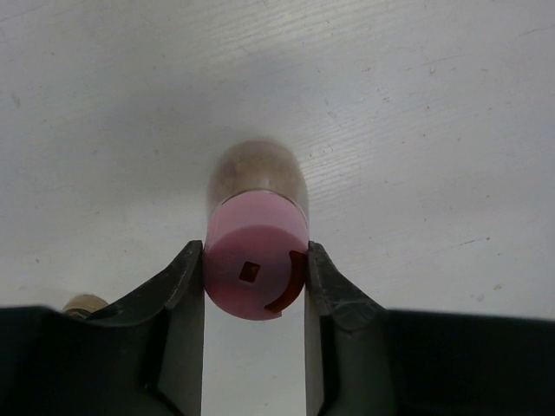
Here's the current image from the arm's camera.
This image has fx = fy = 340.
distance from camera to point (123, 277):
26.4 centimetres
sensor-to-point (486, 277) distance:
26.5 centimetres
camera depth of point (262, 403):
32.2 centimetres
